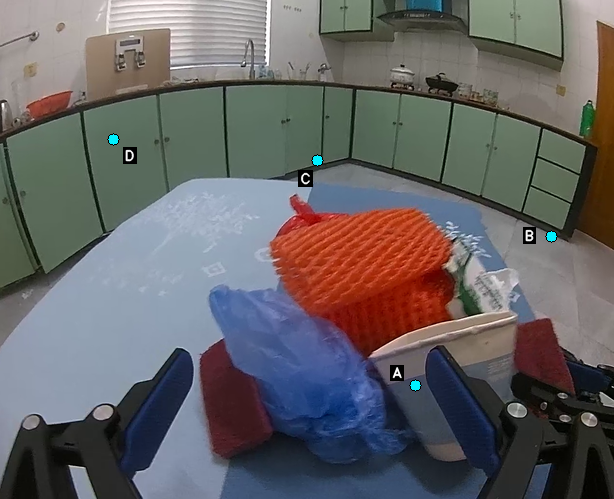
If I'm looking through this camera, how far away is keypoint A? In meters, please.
0.14 m
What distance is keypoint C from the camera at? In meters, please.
2.42 m
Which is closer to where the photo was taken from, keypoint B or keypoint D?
keypoint D
